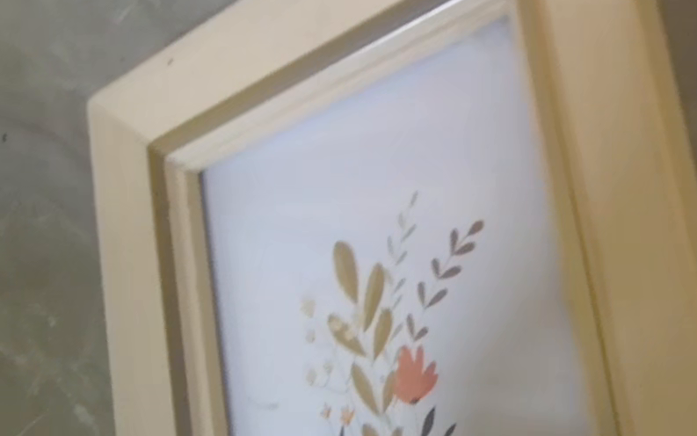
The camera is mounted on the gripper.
**Check if the spot at pixel column 67, row 240 is closer to camera than the spot at pixel column 390, row 33. True or false?**
False

**how far away is the spot at pixel column 67, row 240 from the spot at pixel column 482, row 98**
15.8cm

**How far is the spot at pixel column 59, row 239 from me, looking through this camera?**
23.6cm

